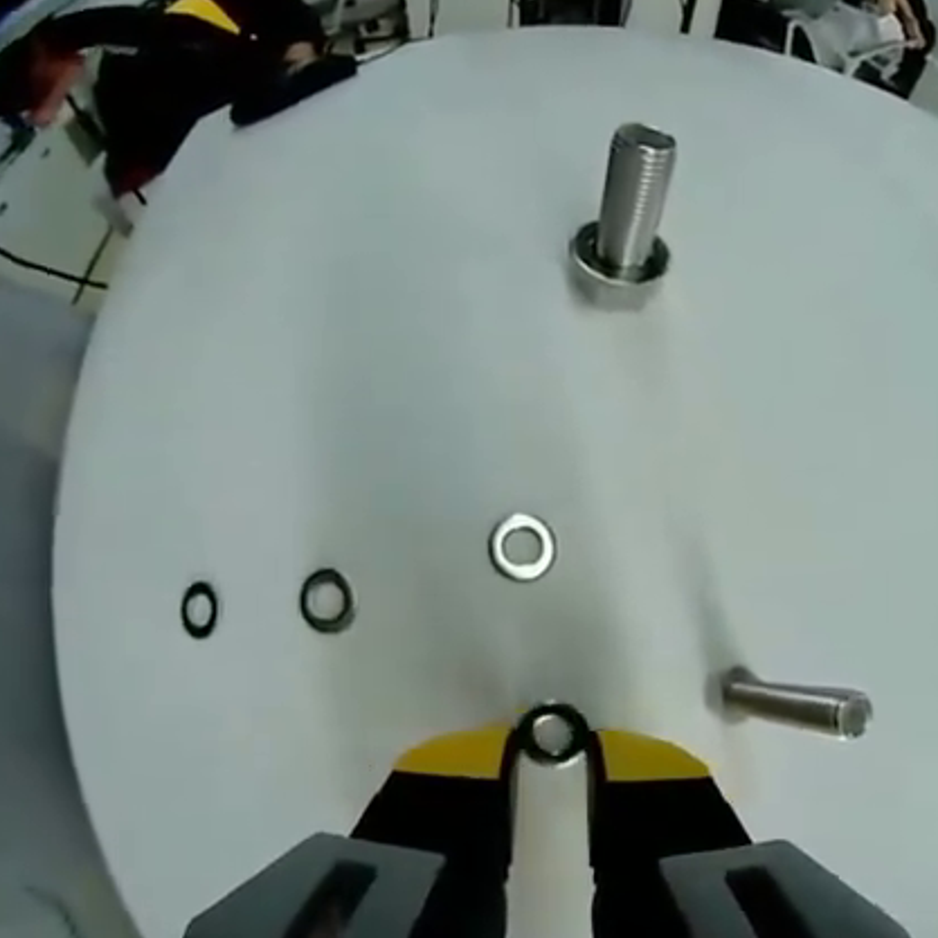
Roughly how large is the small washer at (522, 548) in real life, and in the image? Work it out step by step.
Actual size ≈ 1.9 cm
Endpoints: (522, 513), (522, 581)
Size in the image = 581 - 513 = 68 px
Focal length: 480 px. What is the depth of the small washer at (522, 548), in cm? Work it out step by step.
Depth = focal length × actual size / size in the image = 480 × 1.9 / 68 = 13.4 cm
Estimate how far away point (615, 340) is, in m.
0.154
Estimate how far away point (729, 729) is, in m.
0.121
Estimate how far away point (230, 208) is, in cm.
18.5
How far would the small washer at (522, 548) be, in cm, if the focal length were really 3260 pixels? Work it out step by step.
Depth = focal length × actual size / size in the image = 3260 × 1.9 / 68 = 91.1 cm
